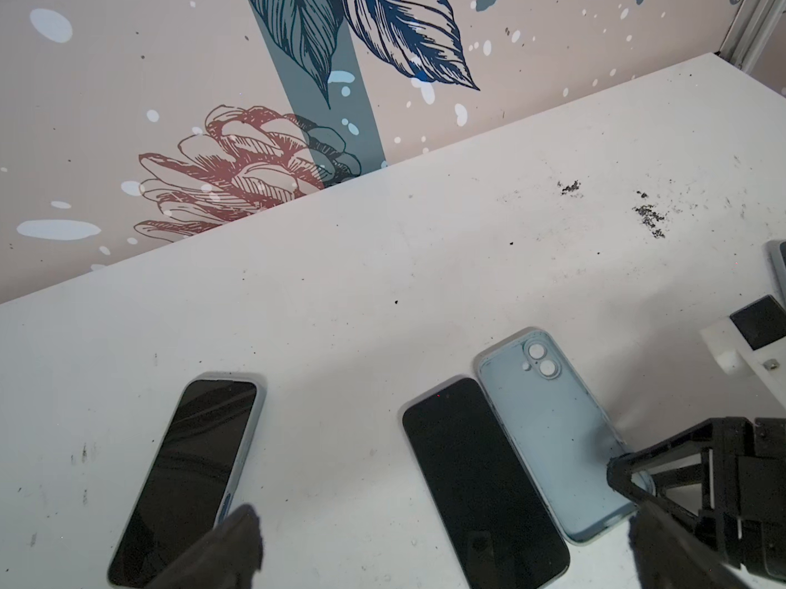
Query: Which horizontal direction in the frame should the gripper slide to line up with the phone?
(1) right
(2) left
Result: 1
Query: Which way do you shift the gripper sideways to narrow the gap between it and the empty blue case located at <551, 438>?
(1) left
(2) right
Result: 2
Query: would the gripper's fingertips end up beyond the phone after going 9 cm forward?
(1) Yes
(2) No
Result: 2
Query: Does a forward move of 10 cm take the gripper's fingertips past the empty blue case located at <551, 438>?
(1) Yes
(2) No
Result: 2
